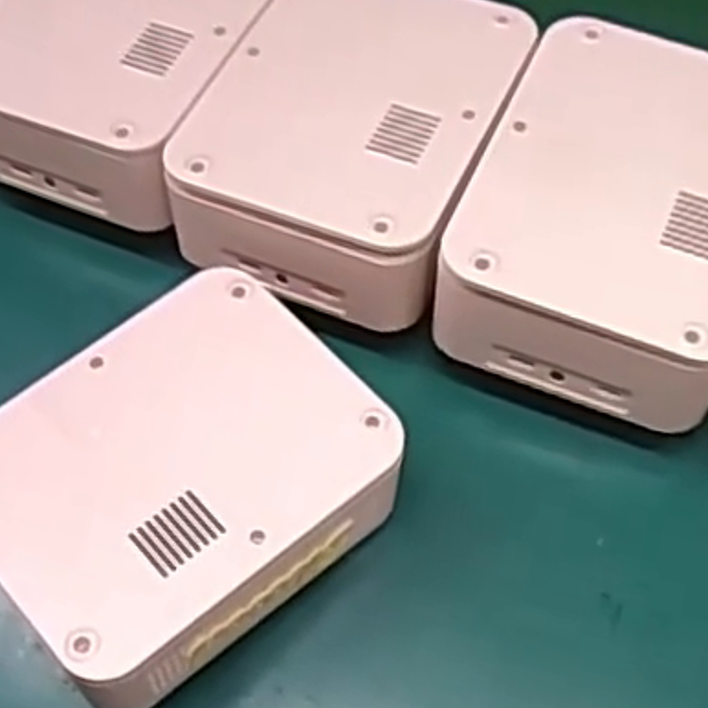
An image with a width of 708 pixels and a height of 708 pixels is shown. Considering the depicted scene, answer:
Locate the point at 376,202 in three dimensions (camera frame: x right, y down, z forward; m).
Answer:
(0.007, -0.049, 0.387)

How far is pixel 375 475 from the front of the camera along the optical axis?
361 mm

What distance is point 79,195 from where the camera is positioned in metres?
0.44

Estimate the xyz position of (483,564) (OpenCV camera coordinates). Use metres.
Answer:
(0.043, 0.071, 0.391)

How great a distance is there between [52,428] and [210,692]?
10.1cm

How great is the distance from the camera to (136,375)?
377 mm

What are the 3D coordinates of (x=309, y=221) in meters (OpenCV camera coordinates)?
(-0.015, -0.043, 0.385)

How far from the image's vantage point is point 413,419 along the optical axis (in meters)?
0.41

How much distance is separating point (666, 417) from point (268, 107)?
0.17 m

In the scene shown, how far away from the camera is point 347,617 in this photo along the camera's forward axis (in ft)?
1.26

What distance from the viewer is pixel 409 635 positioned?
38.1 cm

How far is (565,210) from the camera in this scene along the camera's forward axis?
38.5cm

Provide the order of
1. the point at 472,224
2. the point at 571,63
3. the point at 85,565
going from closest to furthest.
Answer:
the point at 85,565 < the point at 472,224 < the point at 571,63

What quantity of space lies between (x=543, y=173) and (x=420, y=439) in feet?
0.32

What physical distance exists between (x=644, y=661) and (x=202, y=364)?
17.1 cm

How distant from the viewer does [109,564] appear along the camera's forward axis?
0.34 metres

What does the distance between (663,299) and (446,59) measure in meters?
0.12

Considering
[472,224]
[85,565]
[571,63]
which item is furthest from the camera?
[571,63]

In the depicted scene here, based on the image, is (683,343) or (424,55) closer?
(683,343)

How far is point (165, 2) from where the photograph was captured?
1.467 ft

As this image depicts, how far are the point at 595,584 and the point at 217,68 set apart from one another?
0.22 m

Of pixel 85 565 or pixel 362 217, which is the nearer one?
pixel 85 565

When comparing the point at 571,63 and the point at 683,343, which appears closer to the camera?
the point at 683,343
